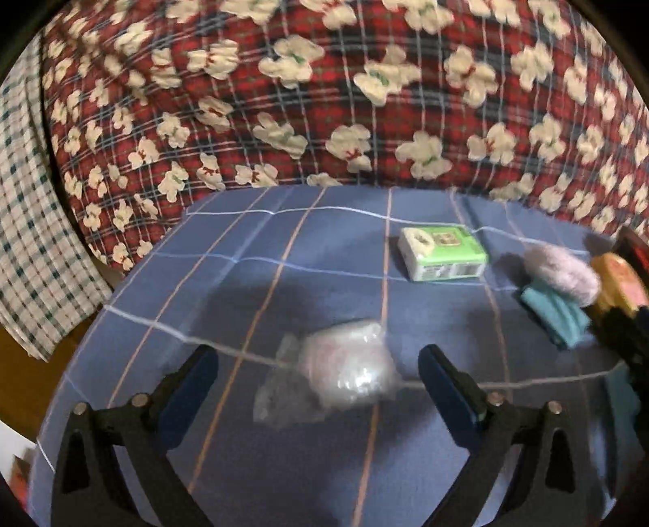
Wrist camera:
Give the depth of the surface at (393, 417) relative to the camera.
12 centimetres.

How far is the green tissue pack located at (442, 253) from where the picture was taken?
18 centimetres.

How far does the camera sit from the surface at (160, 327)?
17 centimetres.

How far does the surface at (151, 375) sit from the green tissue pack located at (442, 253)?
24 centimetres.

